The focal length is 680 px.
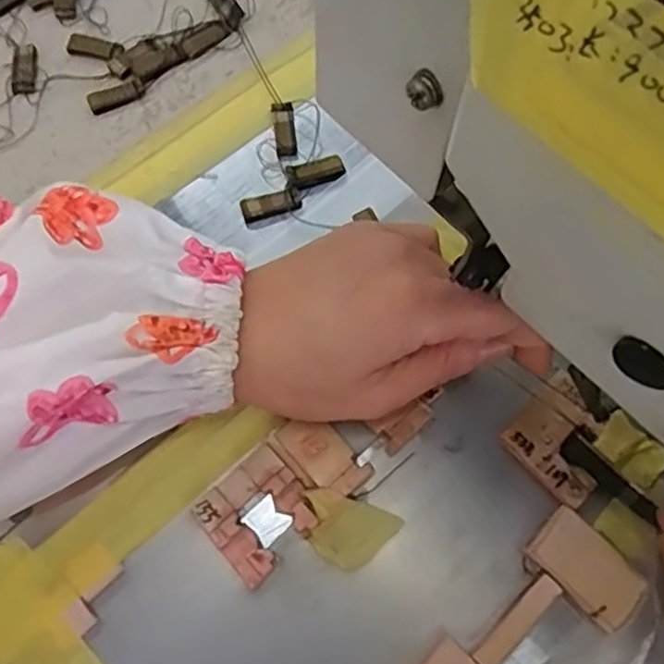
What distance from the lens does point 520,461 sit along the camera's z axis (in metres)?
0.257

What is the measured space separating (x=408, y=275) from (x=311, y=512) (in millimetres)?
94

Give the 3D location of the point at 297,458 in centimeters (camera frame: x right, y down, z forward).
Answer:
(-1.3, 4.7, 25.4)

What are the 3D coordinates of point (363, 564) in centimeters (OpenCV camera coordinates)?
(1.1, 8.3, 24.4)

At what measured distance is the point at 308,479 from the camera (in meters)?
0.252

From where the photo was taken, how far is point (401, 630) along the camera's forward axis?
0.236 metres

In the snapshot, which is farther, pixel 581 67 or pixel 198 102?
pixel 198 102

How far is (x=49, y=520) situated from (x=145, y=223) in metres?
0.115

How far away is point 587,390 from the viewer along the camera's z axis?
0.798 ft

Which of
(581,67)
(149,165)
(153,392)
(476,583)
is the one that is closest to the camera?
(581,67)

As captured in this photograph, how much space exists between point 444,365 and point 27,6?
0.909 feet

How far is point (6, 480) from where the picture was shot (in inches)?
8.45

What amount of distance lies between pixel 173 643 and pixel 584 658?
141 mm

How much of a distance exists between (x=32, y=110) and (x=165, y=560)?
0.214 m

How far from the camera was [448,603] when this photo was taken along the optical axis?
24.1 centimetres

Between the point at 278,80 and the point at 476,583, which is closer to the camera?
the point at 476,583

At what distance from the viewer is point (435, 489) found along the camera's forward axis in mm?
256

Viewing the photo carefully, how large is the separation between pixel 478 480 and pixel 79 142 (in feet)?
0.750

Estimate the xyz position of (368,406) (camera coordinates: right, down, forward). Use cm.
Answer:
(1.2, 2.5, 23.2)

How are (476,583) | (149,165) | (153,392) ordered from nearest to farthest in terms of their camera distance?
(153,392) < (476,583) < (149,165)

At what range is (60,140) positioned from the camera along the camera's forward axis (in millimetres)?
307

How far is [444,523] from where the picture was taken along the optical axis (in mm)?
252

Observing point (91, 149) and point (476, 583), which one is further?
point (91, 149)
